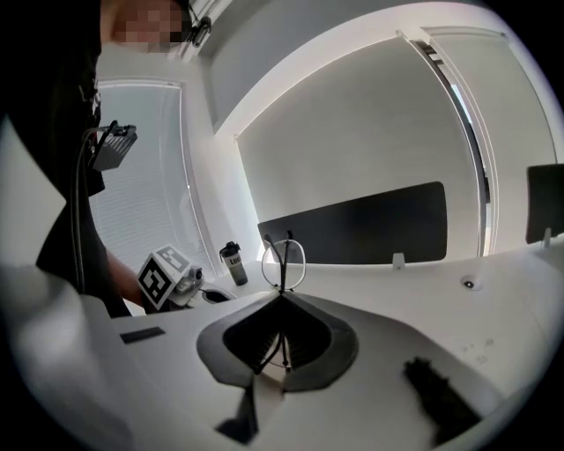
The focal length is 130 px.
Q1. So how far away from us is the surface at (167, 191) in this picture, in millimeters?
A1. 656 millimeters

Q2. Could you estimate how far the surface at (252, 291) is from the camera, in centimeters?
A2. 53.0 centimeters

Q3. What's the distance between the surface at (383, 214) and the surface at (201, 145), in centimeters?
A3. 116.1 centimeters

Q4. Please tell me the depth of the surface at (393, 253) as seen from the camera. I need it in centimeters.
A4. 35.8 centimeters

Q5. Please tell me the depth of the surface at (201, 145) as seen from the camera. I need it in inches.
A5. 31.6 inches

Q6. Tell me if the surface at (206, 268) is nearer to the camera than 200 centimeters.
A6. yep

